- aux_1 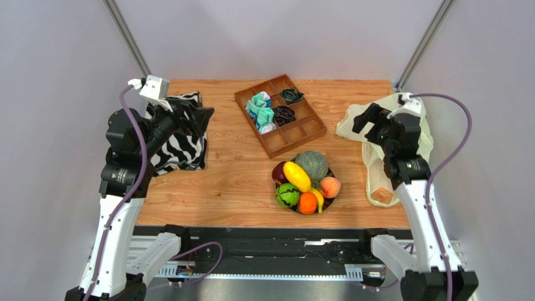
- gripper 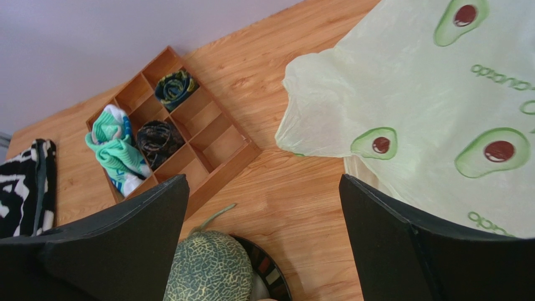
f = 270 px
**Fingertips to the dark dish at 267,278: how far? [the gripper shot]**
0.271 m.

